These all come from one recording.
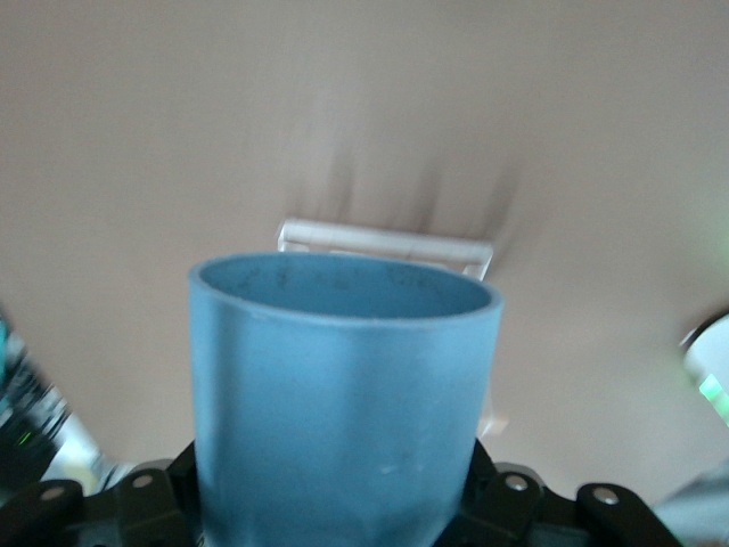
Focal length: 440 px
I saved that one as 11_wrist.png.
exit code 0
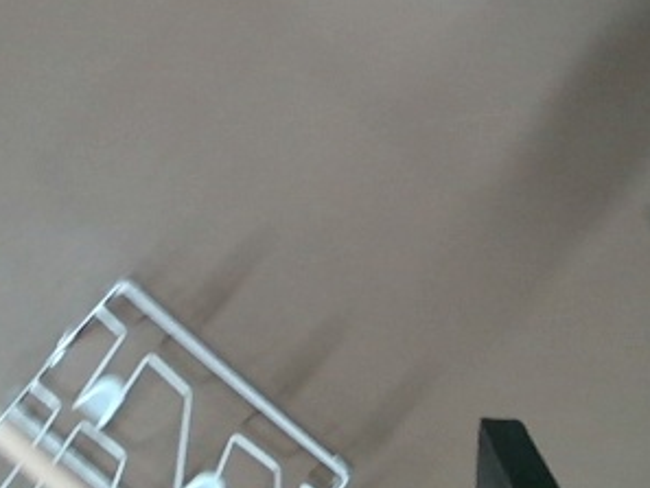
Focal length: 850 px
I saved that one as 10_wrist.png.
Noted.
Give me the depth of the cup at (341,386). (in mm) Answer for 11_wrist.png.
Somewhere near 87 millimetres.

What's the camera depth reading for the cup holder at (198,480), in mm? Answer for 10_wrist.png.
661 millimetres from the camera.

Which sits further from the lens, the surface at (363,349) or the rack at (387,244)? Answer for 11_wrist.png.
It would be the rack at (387,244).

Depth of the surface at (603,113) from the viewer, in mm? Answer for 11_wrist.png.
Its depth is about 372 millimetres.

